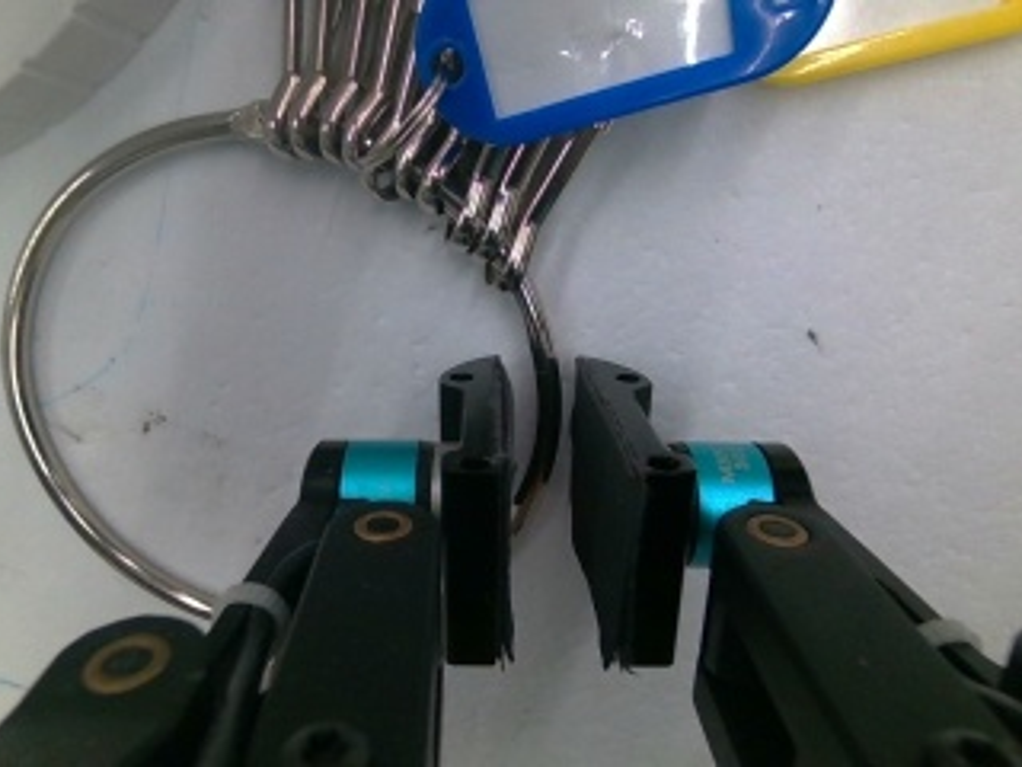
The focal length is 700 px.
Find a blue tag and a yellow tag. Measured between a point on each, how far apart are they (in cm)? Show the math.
Blue tag: pixel (570, 62), depth ≈ 8.0 cm
Yellow tag: pixel (873, 36), depth ≈ 9.2 cm
Gap across the image ≈ 4.3 cm
Depth gap = 9.2 − 8.0 = 1.2 cm
Total distance = √(gap across the image² + depth gap²) = √(4.3² + 1.2²) = 4.5 cm
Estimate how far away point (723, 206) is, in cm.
10.0
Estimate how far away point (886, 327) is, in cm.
10.2
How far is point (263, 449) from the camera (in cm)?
11.4
